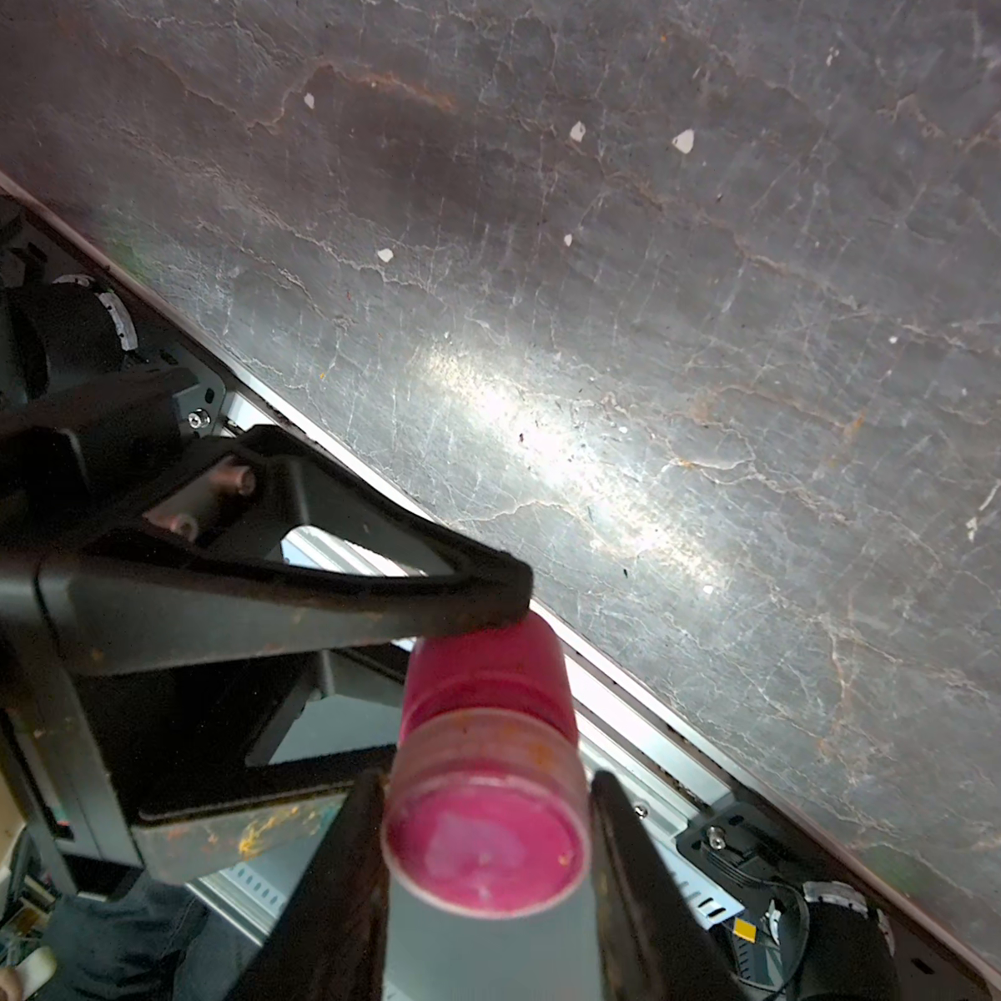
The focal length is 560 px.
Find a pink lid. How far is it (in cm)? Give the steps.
Location: (488, 807)
Opposite edges: (385, 813), (588, 813)
Size in the image = 588 − 385 = 203 px
Real size ≈ 3.1 cm
Depth = focal length × real size / size in the image = 560 × 3.1 / 203 = 8.6 cm
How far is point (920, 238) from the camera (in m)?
0.238
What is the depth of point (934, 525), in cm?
27.7
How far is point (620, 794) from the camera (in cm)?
8.8
